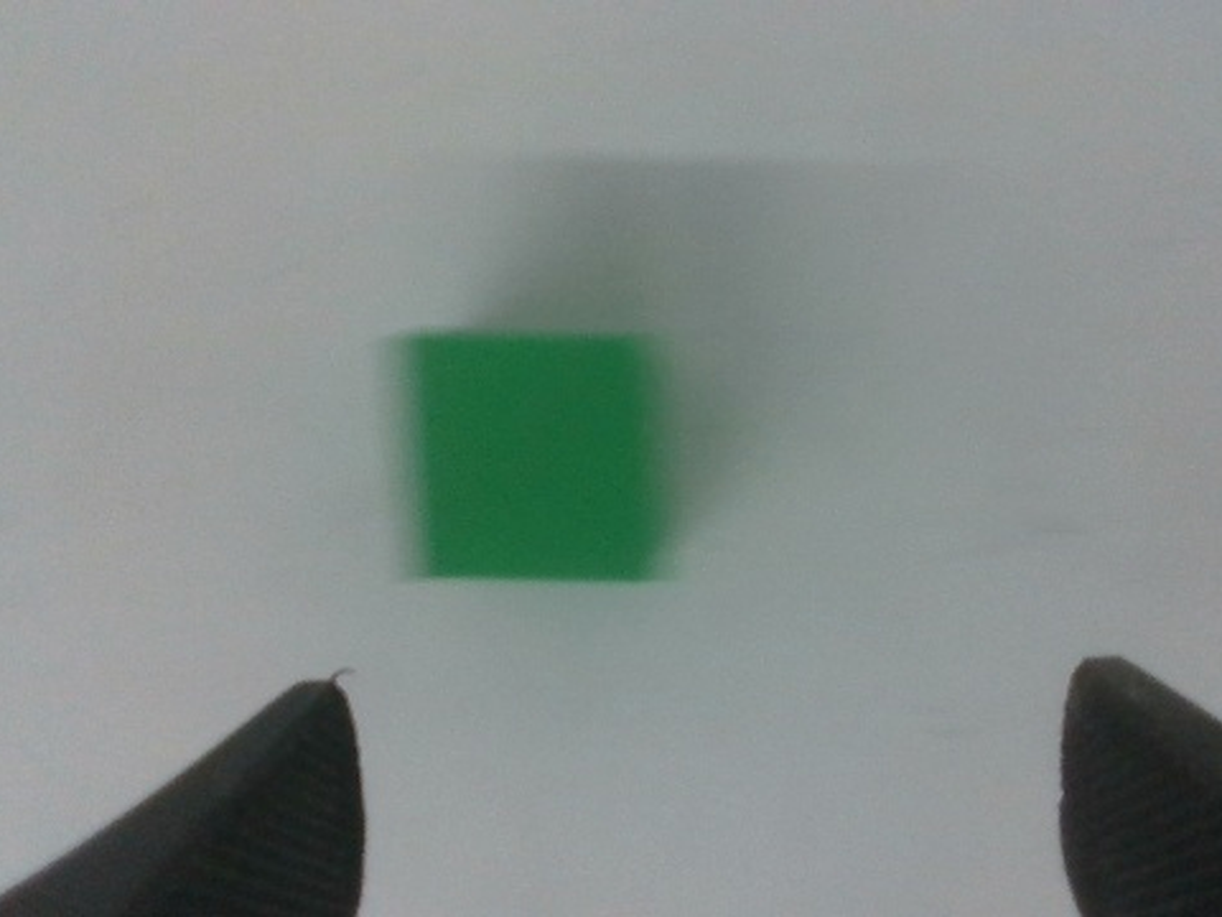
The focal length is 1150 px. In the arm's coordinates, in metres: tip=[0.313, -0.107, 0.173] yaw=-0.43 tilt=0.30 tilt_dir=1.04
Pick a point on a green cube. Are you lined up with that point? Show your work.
Green cube: at (535, 459)
Going straight down, the gripper lands at: (675, 546)
Offset right in the picture ≈ -0.028 m
Offset up in the picture ≈ 0.025 m
Picture right, in the arm's axes = (cos(yaw), sin(yaw)) = (cos(-0.43), sin(-0.43)) = (0.909, -0.417)
Picture up, in the arm's axes = (-sin(yaw), cos(yaw)) = (0.417, 0.909)
Move = offset right × picture right + offset up × picture up = -0.028 × (0.909, -0.417) + 0.025 × (0.417, 0.909) = (-0.015, 0.034) m
Target = tip + move = (0.313, -0.107) + (-0.015, 0.034) = (0.298, -0.073) m
Length of the move = √((-0.015)² + 0.034²) = 0.037 m
Lined up (within 0.02 m)? 0.037 ≥ 0.02, so no
